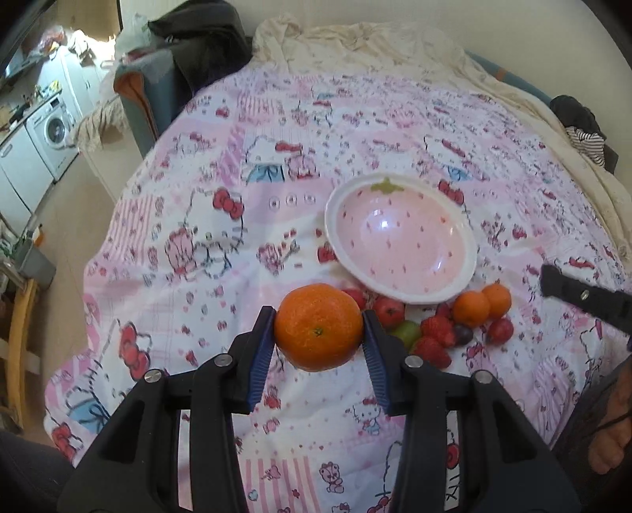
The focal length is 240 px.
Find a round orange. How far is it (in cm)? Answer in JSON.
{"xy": [319, 326], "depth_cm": 9.8}
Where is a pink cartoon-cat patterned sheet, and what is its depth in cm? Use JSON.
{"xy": [216, 229], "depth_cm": 26.1}
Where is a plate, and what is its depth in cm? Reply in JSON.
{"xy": [398, 234], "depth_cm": 29.9}
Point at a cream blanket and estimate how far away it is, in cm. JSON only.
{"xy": [367, 47], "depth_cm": 92.1}
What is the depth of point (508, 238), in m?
0.296
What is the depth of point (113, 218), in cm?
25.0
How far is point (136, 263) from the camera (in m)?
0.230
